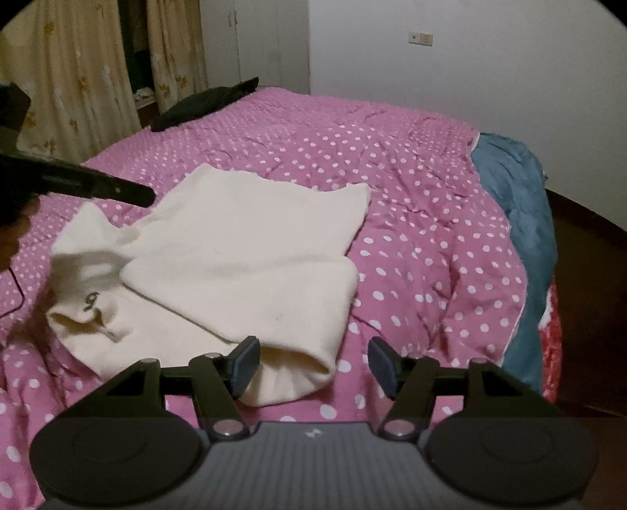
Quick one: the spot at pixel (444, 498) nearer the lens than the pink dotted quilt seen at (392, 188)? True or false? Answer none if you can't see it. True.
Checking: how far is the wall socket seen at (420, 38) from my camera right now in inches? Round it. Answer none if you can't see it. Approximately 56 inches.
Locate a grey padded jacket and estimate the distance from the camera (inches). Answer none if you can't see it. none
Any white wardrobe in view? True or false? True.
